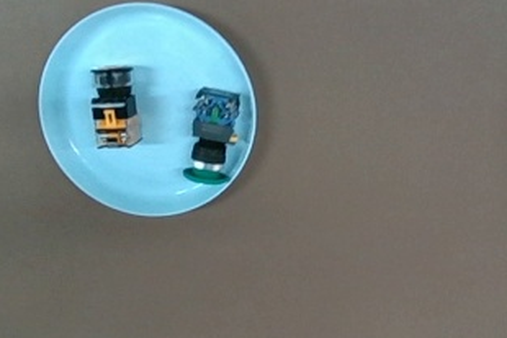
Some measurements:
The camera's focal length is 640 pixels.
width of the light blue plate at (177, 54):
18.5 centimetres
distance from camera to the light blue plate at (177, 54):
53.9 centimetres
